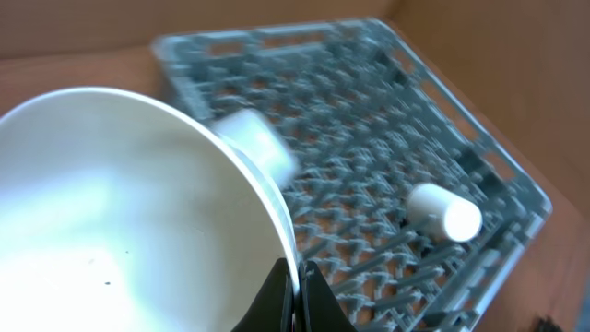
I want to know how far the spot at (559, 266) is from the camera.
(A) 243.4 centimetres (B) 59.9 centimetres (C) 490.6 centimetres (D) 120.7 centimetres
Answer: (B) 59.9 centimetres
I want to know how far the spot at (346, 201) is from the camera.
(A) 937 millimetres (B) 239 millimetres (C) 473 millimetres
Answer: (C) 473 millimetres
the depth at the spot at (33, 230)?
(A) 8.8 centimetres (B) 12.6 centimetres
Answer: (B) 12.6 centimetres
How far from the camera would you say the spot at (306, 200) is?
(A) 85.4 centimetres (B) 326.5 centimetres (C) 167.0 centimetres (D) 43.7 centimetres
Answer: (D) 43.7 centimetres
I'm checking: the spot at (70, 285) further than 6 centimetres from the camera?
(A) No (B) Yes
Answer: (B) Yes
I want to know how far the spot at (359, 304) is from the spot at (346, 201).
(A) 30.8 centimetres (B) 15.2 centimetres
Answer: (B) 15.2 centimetres
